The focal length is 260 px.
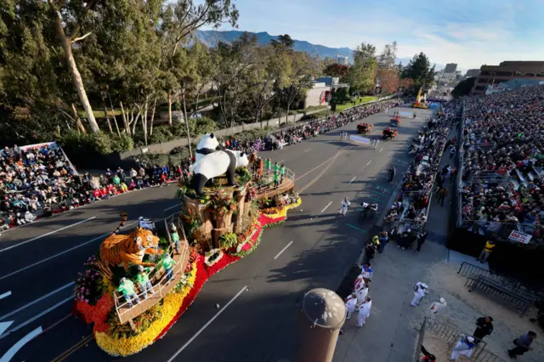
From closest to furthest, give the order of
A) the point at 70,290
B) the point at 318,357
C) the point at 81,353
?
the point at 318,357 < the point at 81,353 < the point at 70,290

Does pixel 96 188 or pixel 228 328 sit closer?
pixel 228 328

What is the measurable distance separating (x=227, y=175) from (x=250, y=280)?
15.9 feet

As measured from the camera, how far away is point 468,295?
11.3 meters

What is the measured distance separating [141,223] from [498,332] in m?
13.8

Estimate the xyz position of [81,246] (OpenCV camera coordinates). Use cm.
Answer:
(-951, 324, 1281)

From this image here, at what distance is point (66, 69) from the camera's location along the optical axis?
18.8 m

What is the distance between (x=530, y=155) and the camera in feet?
65.4

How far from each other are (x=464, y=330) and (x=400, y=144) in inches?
1083

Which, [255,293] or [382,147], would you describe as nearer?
[255,293]

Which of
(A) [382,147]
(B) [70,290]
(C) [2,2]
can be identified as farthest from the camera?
(A) [382,147]

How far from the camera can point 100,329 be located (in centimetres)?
841

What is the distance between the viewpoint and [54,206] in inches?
631

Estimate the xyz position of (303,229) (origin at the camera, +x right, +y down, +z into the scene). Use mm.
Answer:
(1816, 2861, 15055)

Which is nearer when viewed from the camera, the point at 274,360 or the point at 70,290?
the point at 274,360

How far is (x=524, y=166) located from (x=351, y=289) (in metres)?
17.8

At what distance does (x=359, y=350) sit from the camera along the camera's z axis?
8.82m

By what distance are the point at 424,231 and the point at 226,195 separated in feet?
37.5

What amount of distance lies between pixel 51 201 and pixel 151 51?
498 inches

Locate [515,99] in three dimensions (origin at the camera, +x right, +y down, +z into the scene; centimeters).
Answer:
(4148, -1383, 4381)

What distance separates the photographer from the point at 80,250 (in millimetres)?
12531

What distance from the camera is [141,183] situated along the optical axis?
62.1 feet

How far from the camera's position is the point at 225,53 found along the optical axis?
28562 millimetres
